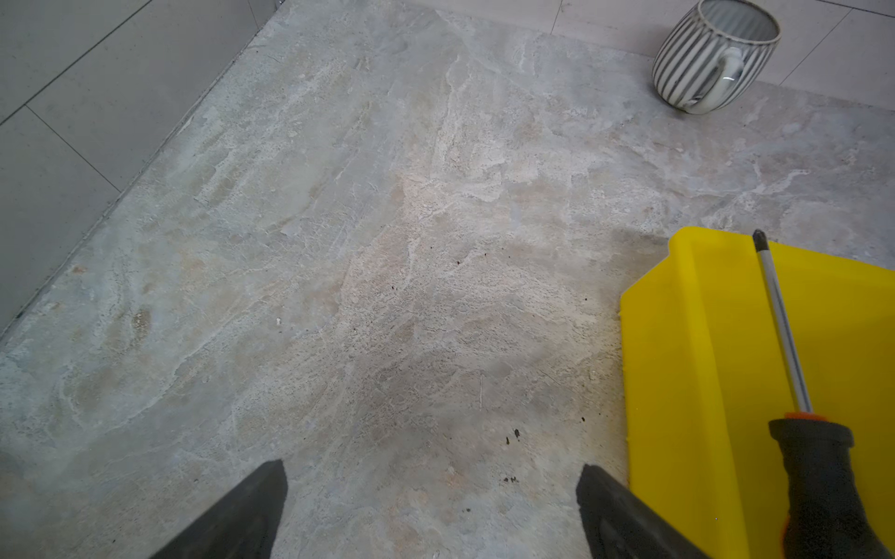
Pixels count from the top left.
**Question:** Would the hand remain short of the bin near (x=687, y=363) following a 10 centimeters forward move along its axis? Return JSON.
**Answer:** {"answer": false}

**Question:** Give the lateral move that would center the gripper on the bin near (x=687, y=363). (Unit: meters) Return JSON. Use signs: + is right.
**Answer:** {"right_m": 0.131}

